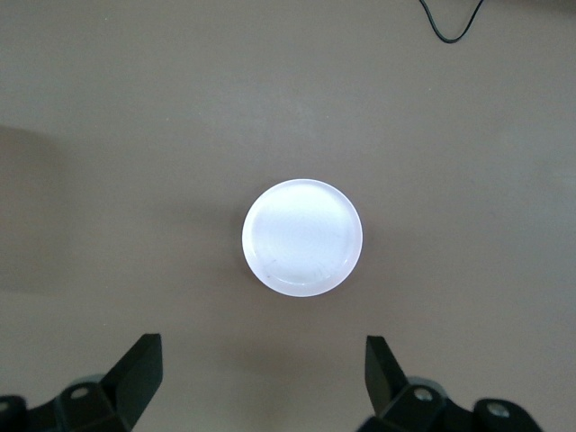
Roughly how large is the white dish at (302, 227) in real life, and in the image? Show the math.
Real span ≈ 18.6 cm
Opposite edges: (242, 238), (362, 238)
Span in the image = 362 − 242 = 120 px
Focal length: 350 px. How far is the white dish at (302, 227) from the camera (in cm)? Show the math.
Depth = focal length × real span / span in the image = 350 × 18.6 / 120 = 54.3 cm
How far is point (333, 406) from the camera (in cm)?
60.2
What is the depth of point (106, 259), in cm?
55.4
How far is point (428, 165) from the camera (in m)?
0.538
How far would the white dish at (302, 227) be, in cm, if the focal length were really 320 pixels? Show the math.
Depth = focal length × real span / span in the image = 320 × 18.6 / 120 = 49.6 cm
